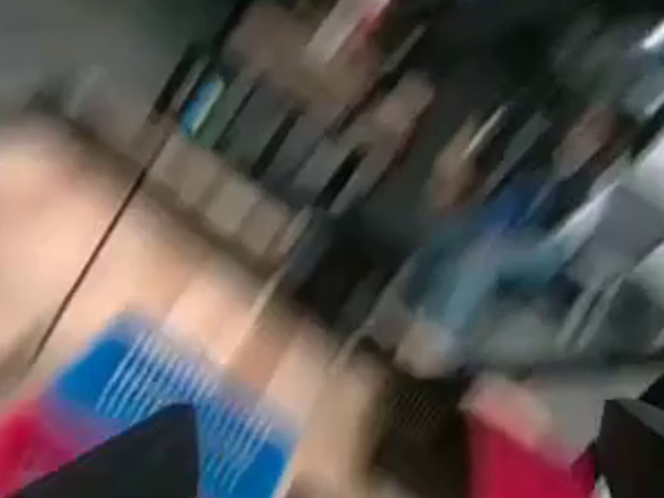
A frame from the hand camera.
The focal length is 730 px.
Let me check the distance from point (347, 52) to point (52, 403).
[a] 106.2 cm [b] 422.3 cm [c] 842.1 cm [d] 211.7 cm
[d] 211.7 cm

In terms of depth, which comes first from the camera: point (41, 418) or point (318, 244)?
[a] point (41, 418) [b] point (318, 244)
[a] point (41, 418)

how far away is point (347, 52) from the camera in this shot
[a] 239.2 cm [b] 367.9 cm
[a] 239.2 cm

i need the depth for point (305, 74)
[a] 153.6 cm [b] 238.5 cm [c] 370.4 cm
[b] 238.5 cm

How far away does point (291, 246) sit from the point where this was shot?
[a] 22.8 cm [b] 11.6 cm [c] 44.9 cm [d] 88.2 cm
[d] 88.2 cm

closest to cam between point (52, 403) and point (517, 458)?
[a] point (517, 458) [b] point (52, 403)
[b] point (52, 403)

